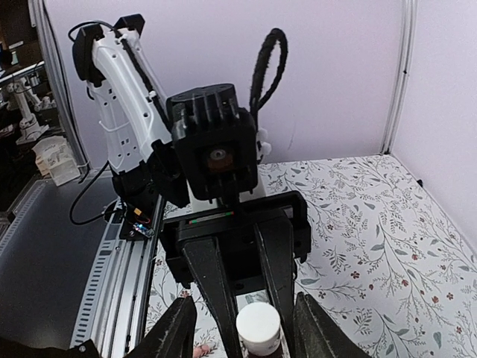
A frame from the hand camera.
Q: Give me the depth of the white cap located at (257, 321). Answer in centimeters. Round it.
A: 8 centimetres
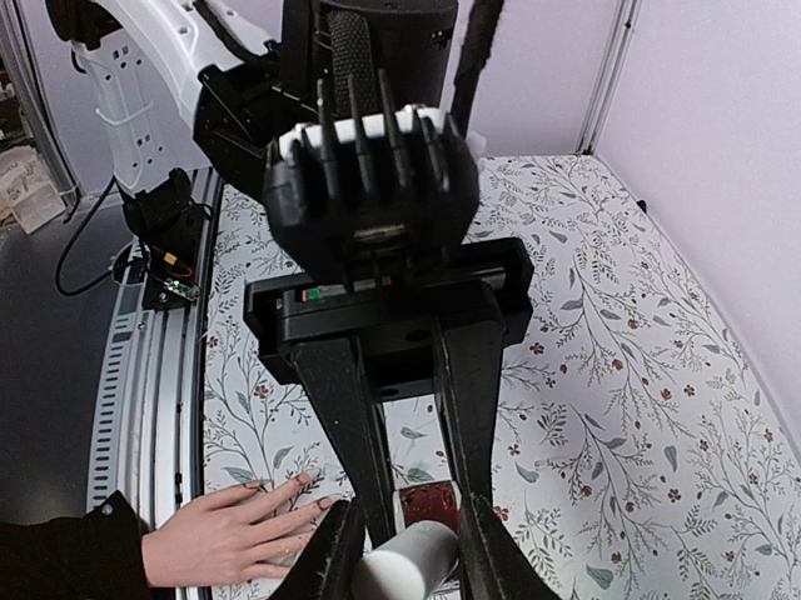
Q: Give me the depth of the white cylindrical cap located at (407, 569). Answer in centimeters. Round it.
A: 7 centimetres
